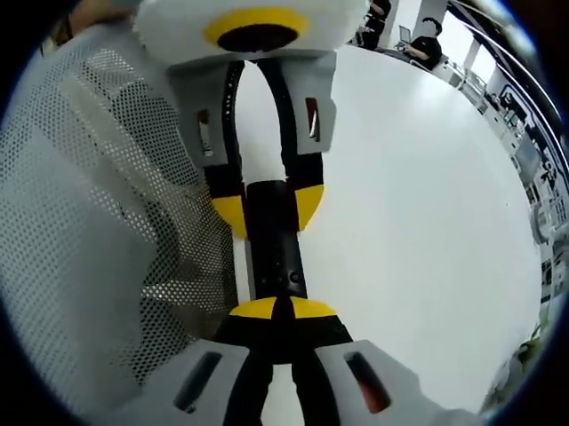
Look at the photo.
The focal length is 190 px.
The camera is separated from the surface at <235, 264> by one hundred forty-five millimetres.
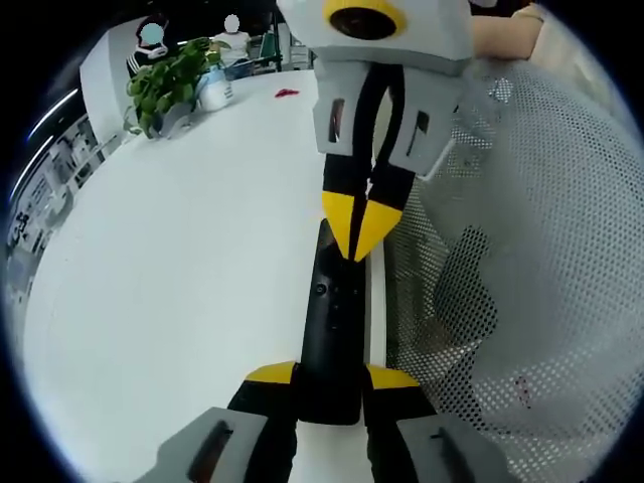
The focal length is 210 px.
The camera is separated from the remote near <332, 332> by one hundred twenty-eight millimetres.
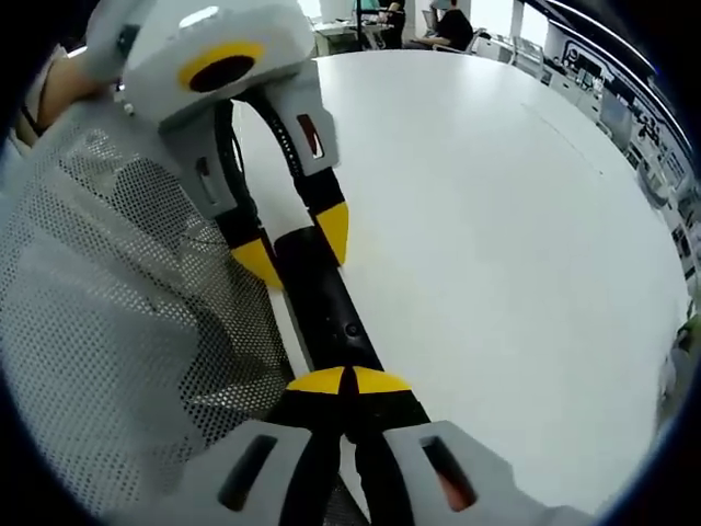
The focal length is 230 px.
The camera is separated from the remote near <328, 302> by one hundred forty-five millimetres.
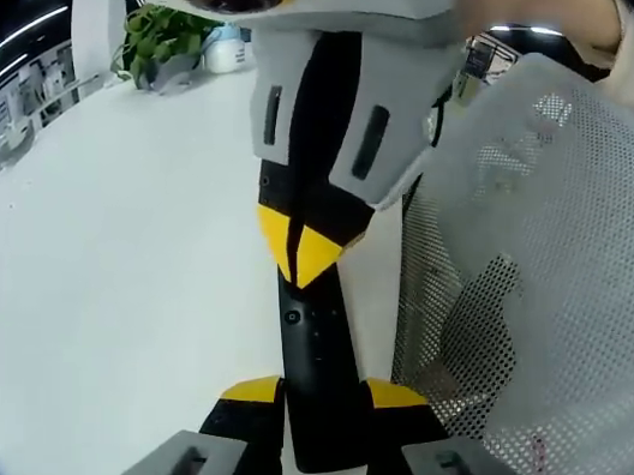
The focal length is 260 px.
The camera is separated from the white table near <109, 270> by one hundred fifty millimetres.
